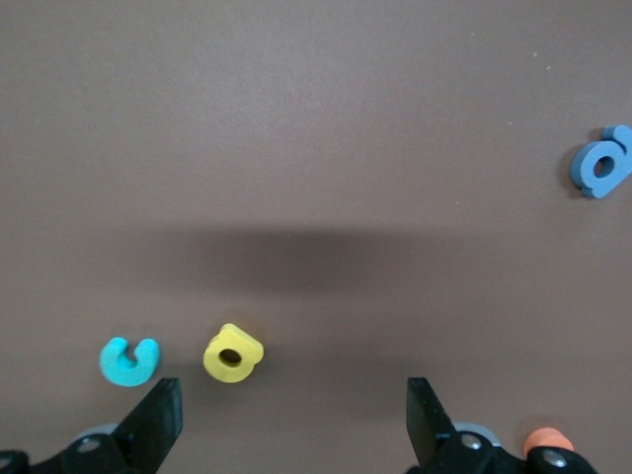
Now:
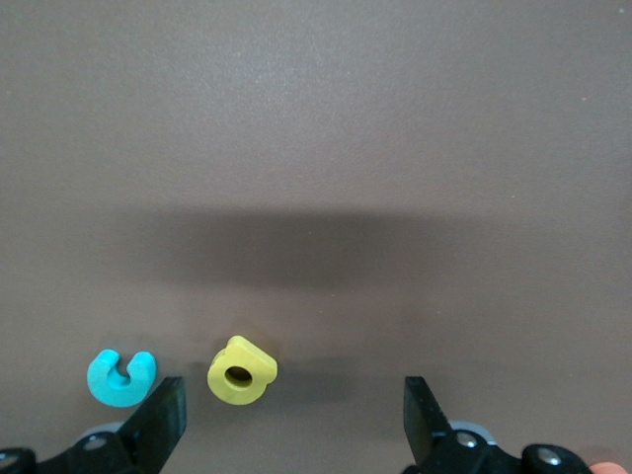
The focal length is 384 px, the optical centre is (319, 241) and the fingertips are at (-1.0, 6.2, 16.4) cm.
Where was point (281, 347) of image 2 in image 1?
[268, 332]
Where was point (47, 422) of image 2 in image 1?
[64, 401]
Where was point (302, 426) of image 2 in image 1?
[286, 400]
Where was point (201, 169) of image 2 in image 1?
[198, 183]
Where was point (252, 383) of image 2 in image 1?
[241, 363]
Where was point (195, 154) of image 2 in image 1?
[192, 170]
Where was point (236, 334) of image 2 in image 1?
[228, 322]
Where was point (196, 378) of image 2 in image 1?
[193, 361]
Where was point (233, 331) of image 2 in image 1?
[225, 319]
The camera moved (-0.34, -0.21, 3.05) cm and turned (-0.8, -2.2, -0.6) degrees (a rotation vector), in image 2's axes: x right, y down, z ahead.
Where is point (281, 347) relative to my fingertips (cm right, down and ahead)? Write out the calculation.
Match in image 1: (268, 332)
Lens distortion: small
Corrected for the turn = (268, 332) rotated by (0.8, 2.2, 0.6) degrees = (282, 326)
Parallax in y = 326 - 347 = -21 px
Pixels from centre = 326 - 241 = 85 px
Depth = (focal length * move down - pixels from centre * move ahead) / parallax = (384 * (-0.21) - 85 * 3.05) / (-21) = (-80.64 - 259.25) / (-21) = -339.89 / (-21) = 16.2 cm
Right of the camera = (x - centre x) * depth / focal length = (281 - 319) * 16.2 / 384 = -1.6 cm
Down from the camera = (y - centre y) * depth / focal length = (347 - 241) * 16.2 / 384 = 4.5 cm
From the fingertips = (right, down, depth) - fingertips = (-1.6, 4.5, 16.2) - (-1.0, 6.2, 16.4) = (-0.6, -1.7, -0.2) cm
Between the fingers? maybe
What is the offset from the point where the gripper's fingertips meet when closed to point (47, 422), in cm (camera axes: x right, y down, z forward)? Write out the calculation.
Match in image 1: (64, 401)
Lens distortion: small
Corrected for the turn = (64, 401) rotated by (0.8, 2.2, 0.6) degrees = (84, 388)
Parallax in x = 84 - 47 = 37 px
Pixels from centre = 84 - 319 = -235 px
Depth = (focal length * move right - pixels from centre * move ahead) / parallax = (384 * (-0.34) - (-235) * 3.05) / 37 = (-130.56 - (-716.75)) / 37 = 586.19 / 37 = 15.8 cm
Right of the camera = (x - centre x) * depth / focal length = (47 - 319) * 15.8 / 384 = -11.2 cm
Down from the camera = (y - centre y) * depth / focal length = (422 - 241) * 15.8 / 384 = 7.4 cm
From the fingertips = (right, down, depth) - fingertips = (-11.2, 7.4, 15.8) - (-1.0, 6.2, 16.4) = (-10.2, 1.2, -0.6) cm
Between the fingers? no
